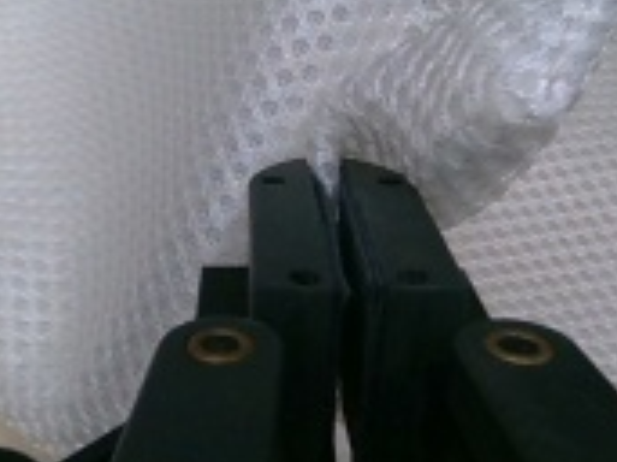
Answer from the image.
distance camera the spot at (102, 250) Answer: ~6.0 in.
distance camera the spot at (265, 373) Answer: ~2.8 in.
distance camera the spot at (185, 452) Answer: ~2.4 in.
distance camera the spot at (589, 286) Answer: ~6.7 in.
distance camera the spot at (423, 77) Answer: ~4.3 in.
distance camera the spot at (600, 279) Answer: ~6.8 in.
